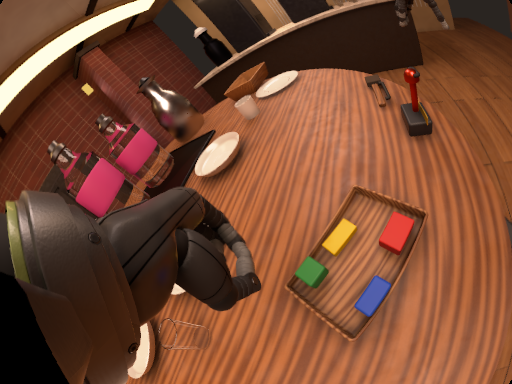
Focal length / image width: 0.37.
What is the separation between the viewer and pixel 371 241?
26.3 centimetres

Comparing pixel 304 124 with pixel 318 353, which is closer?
pixel 318 353

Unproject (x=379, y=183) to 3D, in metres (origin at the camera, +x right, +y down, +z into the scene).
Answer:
(0.235, -0.016, 0.312)

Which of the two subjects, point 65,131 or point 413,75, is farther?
point 65,131

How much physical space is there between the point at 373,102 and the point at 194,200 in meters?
0.56

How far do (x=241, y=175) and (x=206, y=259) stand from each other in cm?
52.3

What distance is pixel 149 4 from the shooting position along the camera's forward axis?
6.088ft

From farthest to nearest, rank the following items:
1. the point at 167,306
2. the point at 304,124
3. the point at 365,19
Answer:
the point at 365,19, the point at 304,124, the point at 167,306

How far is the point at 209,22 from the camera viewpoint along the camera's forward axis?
2861 mm

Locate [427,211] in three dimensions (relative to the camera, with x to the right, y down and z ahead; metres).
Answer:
(0.284, 0.032, 0.226)

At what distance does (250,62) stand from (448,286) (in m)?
2.75

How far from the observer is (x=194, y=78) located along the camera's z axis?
13.015 ft

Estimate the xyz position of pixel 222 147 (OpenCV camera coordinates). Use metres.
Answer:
(-0.139, -0.184, 0.769)

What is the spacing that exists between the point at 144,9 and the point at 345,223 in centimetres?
434.5

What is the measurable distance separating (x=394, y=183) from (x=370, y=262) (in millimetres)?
156

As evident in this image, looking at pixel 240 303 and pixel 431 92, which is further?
pixel 431 92

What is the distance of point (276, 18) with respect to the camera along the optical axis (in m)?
2.57

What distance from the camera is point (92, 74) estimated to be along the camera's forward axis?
1775 mm

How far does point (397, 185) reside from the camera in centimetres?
28.6

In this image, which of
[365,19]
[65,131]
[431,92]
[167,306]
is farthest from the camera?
[65,131]

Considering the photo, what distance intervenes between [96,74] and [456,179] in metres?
3.63

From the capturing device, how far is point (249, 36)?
196.2cm

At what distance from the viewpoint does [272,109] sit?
74.9 cm
